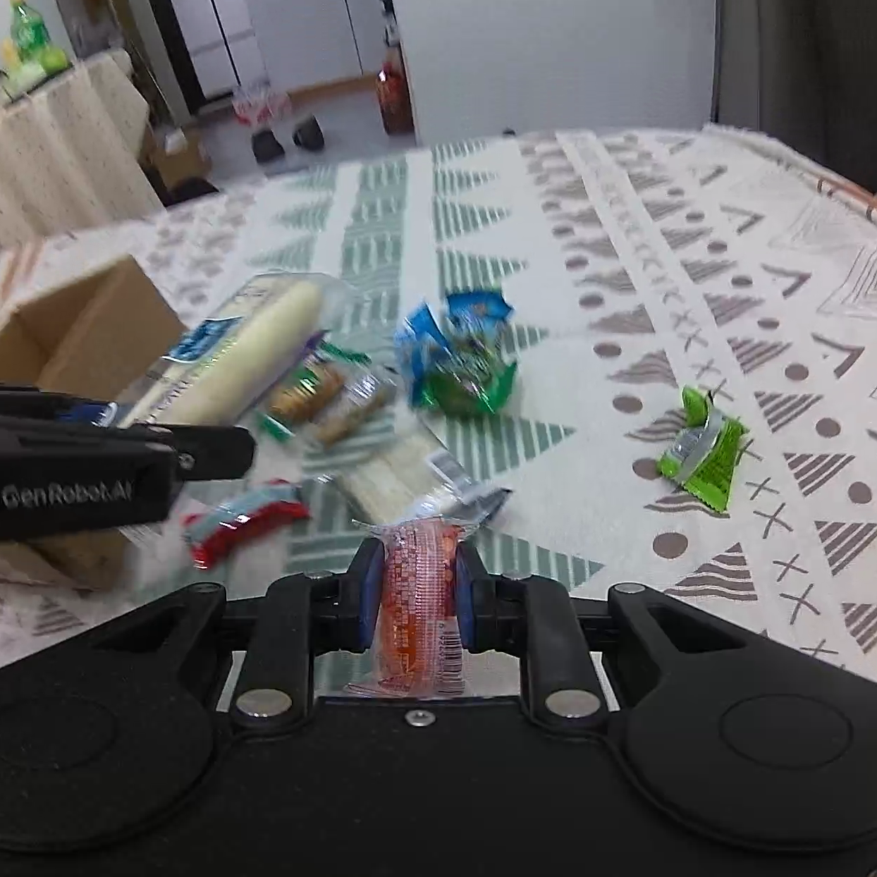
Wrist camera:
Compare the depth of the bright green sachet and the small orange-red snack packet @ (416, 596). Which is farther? bright green sachet
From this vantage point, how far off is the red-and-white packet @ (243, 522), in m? 0.266
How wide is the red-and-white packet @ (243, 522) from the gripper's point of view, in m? 0.026
